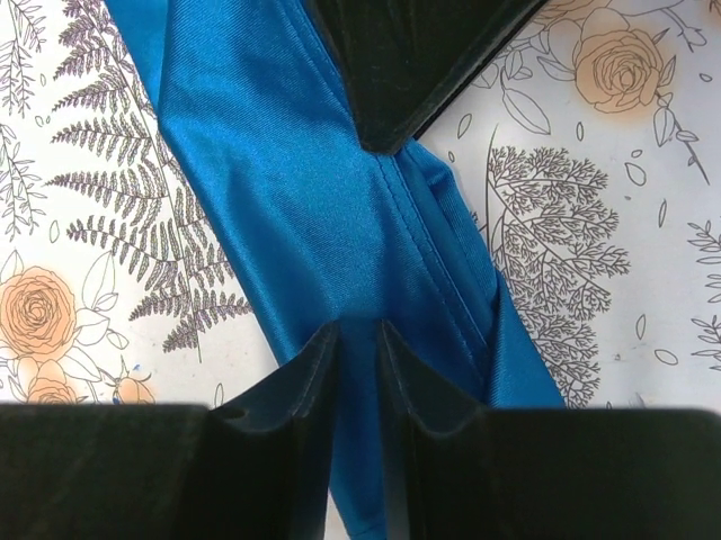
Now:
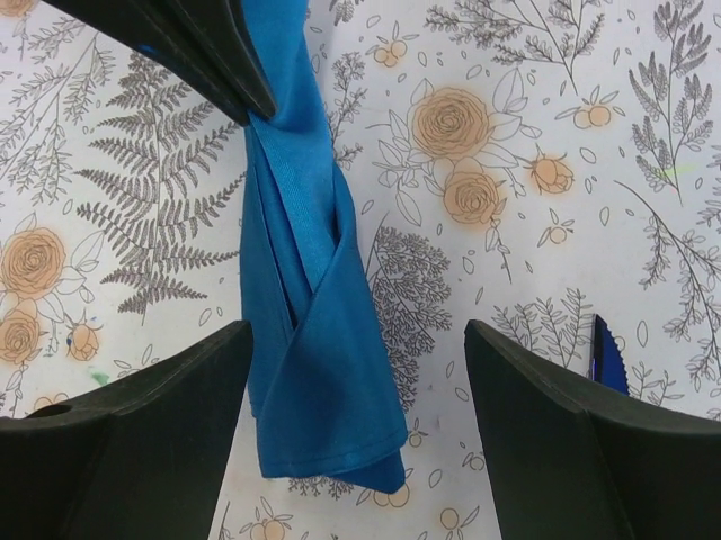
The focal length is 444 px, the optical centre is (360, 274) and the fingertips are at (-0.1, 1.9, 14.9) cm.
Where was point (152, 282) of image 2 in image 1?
[196, 304]
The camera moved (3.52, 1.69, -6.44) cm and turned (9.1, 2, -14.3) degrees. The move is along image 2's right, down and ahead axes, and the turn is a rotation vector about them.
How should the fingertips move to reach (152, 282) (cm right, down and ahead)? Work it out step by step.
Match in image 1: (196, 304)
Lens distortion: small
With the camera's turn undone = (196, 304) rotated by (-9.1, -2, 14.3) degrees = (164, 331)
Shift in y = 331 - 282 = 49 px
Pixels from centre = 331 - 274 = 57 px
Depth = (focal length · move down - pixels from centre · move ahead) / shift = (444 · 1.69 - 57 · (-6.44)) / 49 = (750.36 - (-367.08)) / 49 = 1117.44 / 49 = 22.8 cm
Right of the camera = (x - centre x) · depth / focal length = (152 - 360) · 22.8 / 444 = -10.7 cm
Down from the camera = (y - centre y) · depth / focal length = (282 - 274) · 22.8 / 444 = 0.4 cm
Offset = (right, down, depth) - fingertips = (-10.7, 0.4, 22.8) - (-0.1, 1.9, 14.9) = (-10.6, -1.5, 7.9) cm
Would the fingertips close on that exact spot? no
